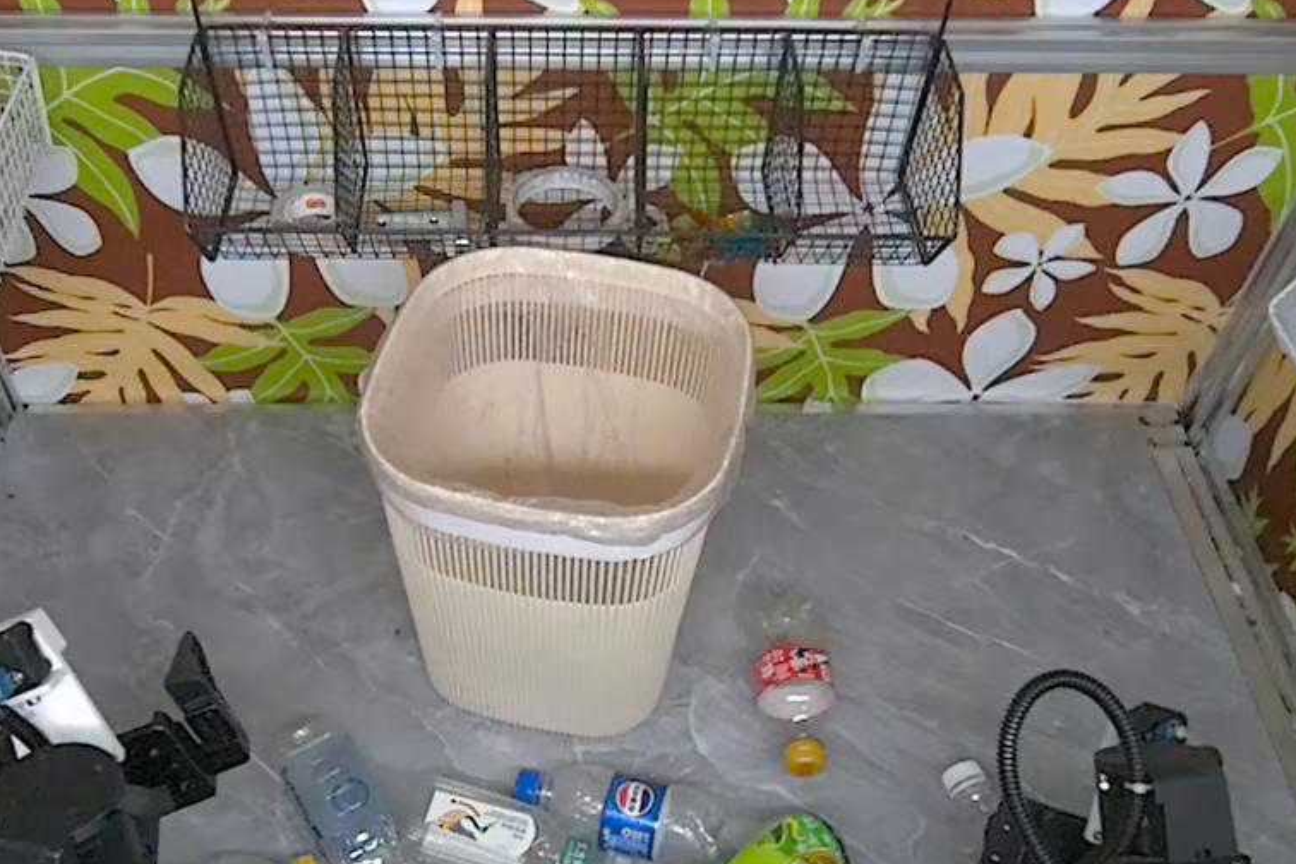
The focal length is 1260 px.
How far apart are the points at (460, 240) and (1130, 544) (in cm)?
66.8
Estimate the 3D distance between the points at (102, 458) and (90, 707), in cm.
59.4
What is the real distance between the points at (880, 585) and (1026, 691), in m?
0.446
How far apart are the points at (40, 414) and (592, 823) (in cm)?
71.4
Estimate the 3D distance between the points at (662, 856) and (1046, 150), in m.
0.654
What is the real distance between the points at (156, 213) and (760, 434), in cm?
58.8
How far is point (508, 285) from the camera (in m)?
0.930
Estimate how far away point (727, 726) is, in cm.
101.1
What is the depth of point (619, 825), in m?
0.905
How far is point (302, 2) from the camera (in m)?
0.931
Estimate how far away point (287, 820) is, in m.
0.952
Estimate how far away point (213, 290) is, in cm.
115.6
